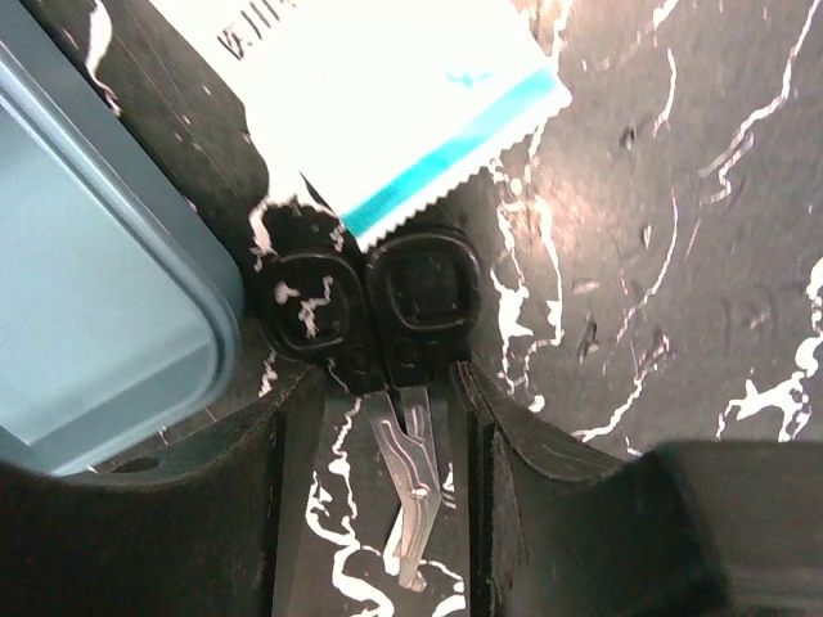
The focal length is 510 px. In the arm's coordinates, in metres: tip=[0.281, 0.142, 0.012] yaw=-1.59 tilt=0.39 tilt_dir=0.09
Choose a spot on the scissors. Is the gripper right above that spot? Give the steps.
Scissors: pixel (395, 321)
Spot straight below the gripper: (385, 368)
Gap right in the picture ≈ 0.003 m
Gap up in the picture ≈ 0.016 m
Picture right, in the arm's axes = (cos(yaw), sin(yaw)) = (cos(-1.59), sin(-1.59)) = (-0.019, -1.000)
Picture up, in the arm's axes = (-sin(yaw), cos(yaw)) = (1.000, -0.019)
Move = gap right × picture right + gap up × picture up = 0.003 × (-0.019, -1.000) + 0.016 × (1.000, -0.019) = (0.016, -0.003) m
Goal = tip + move = (0.281, 0.142) + (0.016, -0.003) = (0.297, 0.139) m
Length of the move = √(0.016² + (-0.003)²) = 0.016 m
Lined up (within 0.02 m)? 0.016 < 0.02, so yes
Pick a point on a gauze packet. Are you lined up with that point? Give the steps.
Gauze packet: pixel (383, 102)
Spot straight below the gripper: (385, 368)
Gap right in the picture ≈ 0.001 m
Gap up in the picture ≈ 0.074 m
Picture right, in the arm's axes = (cos(yaw), sin(yaw)) = (cos(-1.59), sin(-1.59)) = (-0.019, -1.000)
Picture up, in the arm's axes = (-sin(yaw), cos(yaw)) = (1.000, -0.019)
Move = gap right × picture right + gap up × picture up = 0.001 × (-0.019, -1.000) + 0.074 × (1.000, -0.019) = (0.074, -0.002) m
Goal = tip + move = (0.281, 0.142) + (0.074, -0.002) = (0.355, 0.140) m
Length of the move = √(0.074² + (-0.002)²) = 0.074 m
Lined up (within 0.02 m)? 0.074 ≥ 0.02, so no
